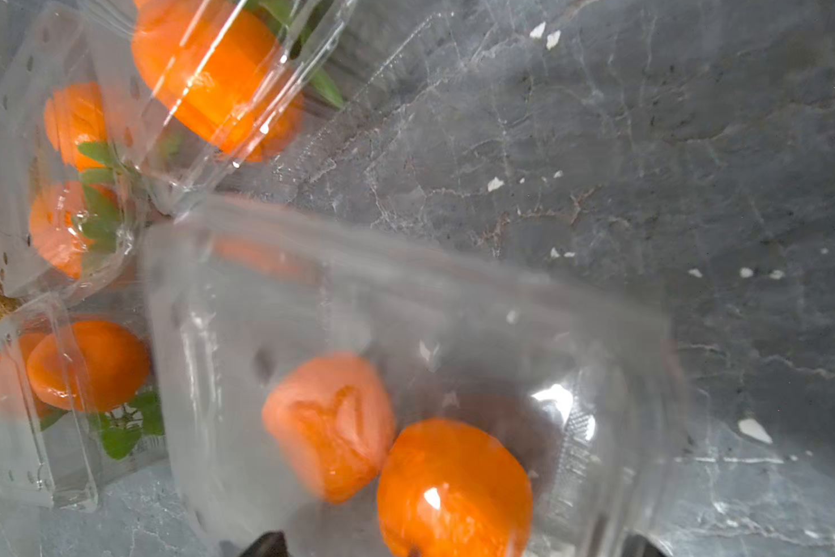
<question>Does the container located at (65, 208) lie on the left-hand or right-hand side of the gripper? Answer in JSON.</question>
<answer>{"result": "left"}</answer>
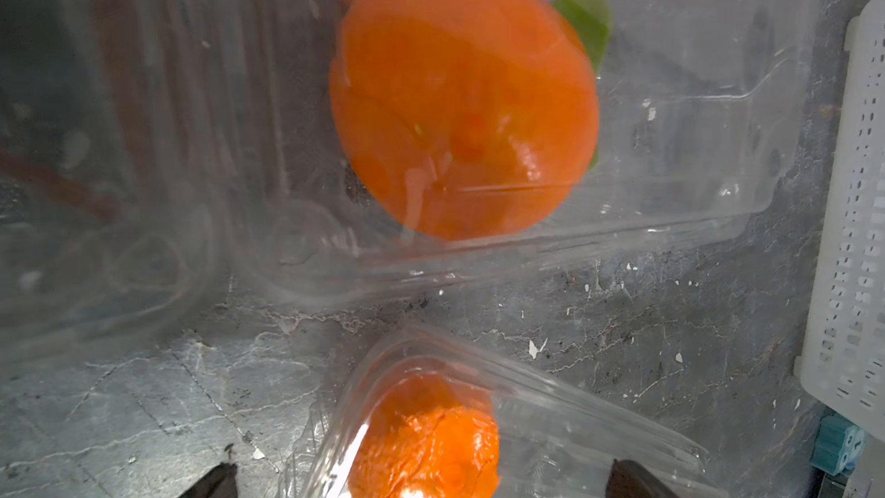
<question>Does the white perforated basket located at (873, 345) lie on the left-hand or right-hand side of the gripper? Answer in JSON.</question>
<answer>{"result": "right"}</answer>
